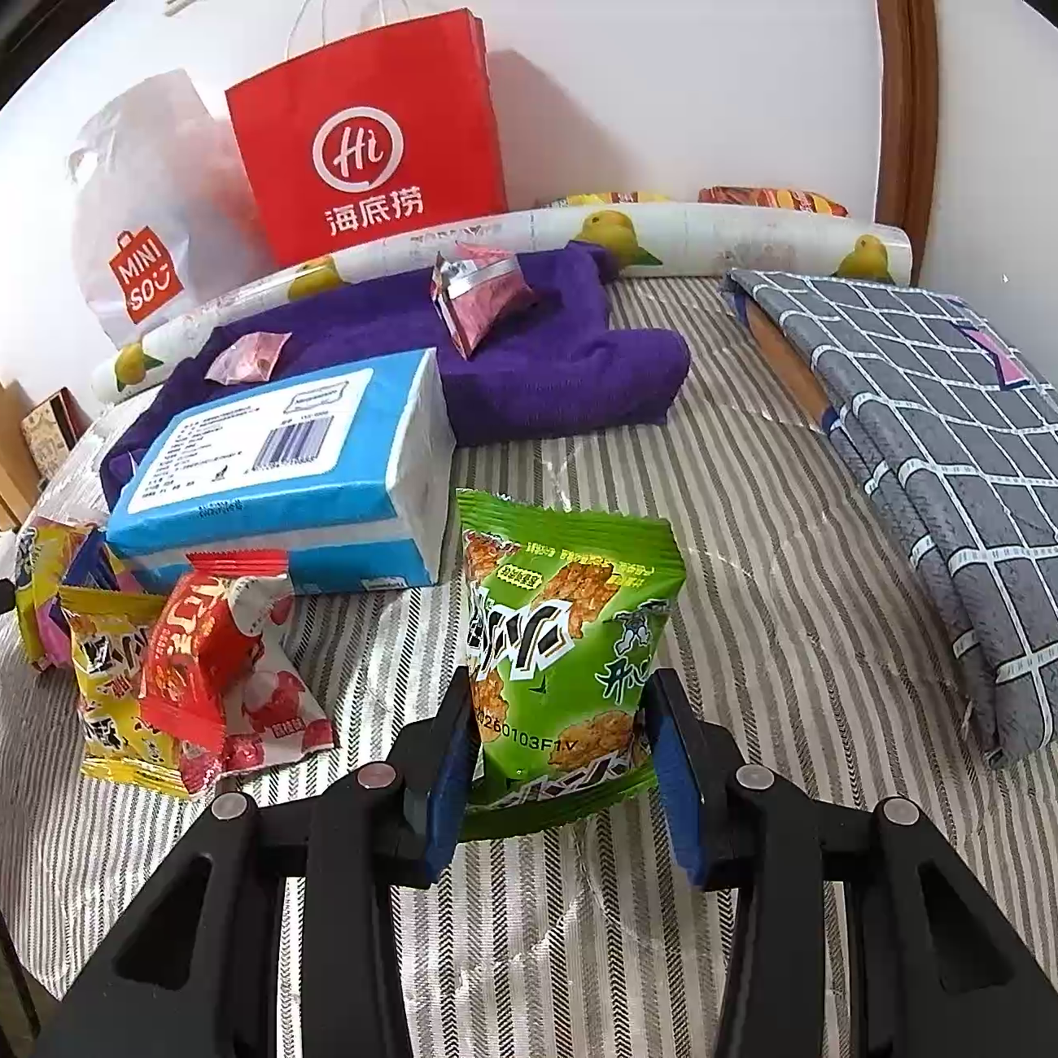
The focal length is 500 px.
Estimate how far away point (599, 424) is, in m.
0.233
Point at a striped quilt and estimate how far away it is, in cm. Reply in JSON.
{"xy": [562, 942], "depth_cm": 10.6}
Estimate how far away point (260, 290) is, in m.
0.335
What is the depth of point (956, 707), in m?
0.131
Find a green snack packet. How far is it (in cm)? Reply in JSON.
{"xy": [571, 592], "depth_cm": 8.8}
